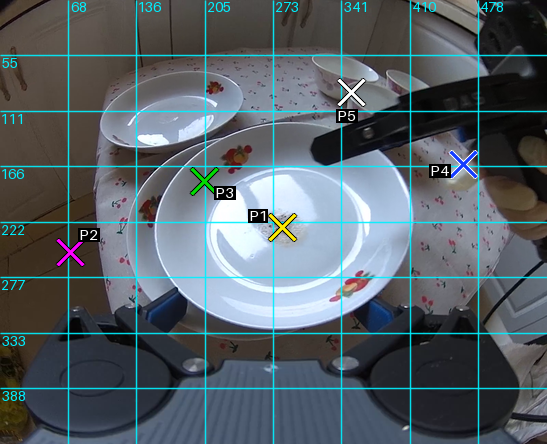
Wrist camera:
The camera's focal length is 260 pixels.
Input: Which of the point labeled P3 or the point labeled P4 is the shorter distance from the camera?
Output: point labeled P4
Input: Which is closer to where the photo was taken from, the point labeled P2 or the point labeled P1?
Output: point labeled P1
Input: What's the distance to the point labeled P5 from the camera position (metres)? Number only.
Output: 0.286
